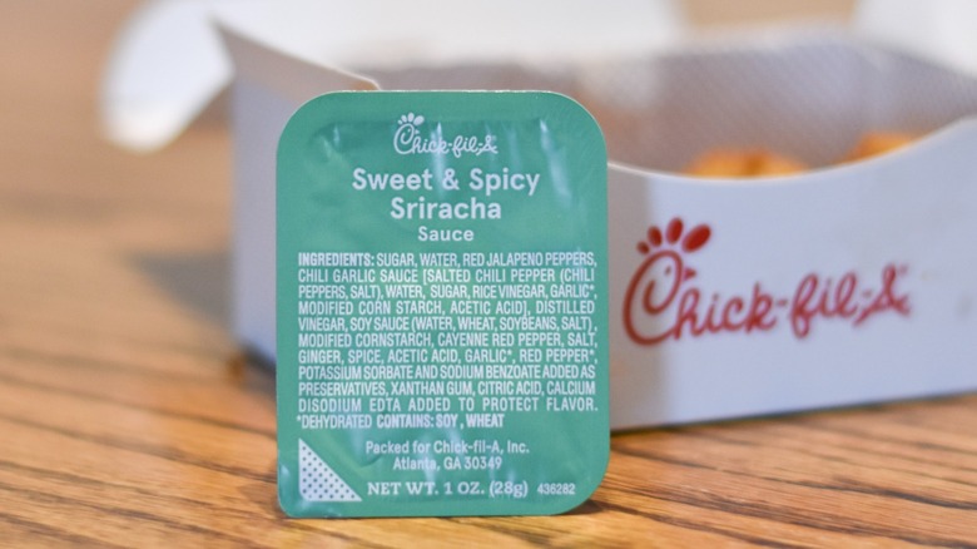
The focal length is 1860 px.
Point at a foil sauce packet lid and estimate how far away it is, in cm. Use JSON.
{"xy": [442, 306], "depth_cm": 31.0}
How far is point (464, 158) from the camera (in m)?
0.310
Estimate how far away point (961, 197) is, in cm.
36.1
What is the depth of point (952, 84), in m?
0.423
